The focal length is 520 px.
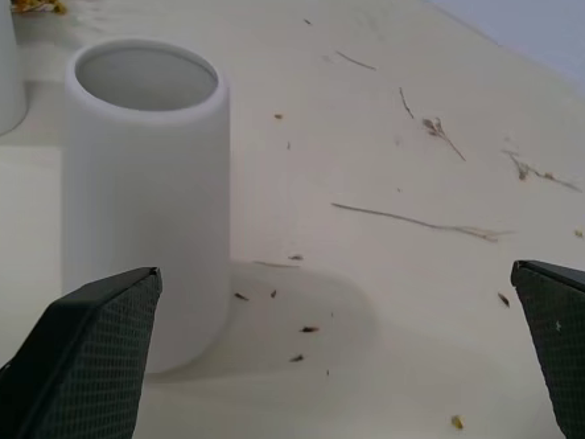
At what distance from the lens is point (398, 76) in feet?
1.610

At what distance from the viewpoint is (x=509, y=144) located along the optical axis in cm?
44.3

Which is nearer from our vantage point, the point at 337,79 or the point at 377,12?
the point at 337,79

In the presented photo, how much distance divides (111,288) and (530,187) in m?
0.383

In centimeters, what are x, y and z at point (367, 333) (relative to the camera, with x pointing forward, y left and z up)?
(25.3, -3.7, -5.6)

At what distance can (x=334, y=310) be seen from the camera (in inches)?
10.23

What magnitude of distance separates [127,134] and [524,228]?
296 mm

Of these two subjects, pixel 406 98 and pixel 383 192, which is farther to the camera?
pixel 406 98

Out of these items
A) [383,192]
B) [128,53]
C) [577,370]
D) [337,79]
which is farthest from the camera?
[337,79]

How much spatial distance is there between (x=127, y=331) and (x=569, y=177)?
0.429 m

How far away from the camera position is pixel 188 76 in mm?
188

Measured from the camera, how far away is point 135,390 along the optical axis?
0.088 metres

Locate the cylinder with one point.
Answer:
(145, 196)

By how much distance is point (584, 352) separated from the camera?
0.078 metres

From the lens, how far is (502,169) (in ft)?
1.343

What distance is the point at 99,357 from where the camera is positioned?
7.4 cm

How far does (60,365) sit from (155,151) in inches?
4.10

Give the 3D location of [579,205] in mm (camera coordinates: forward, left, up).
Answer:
(398, -222, 11)
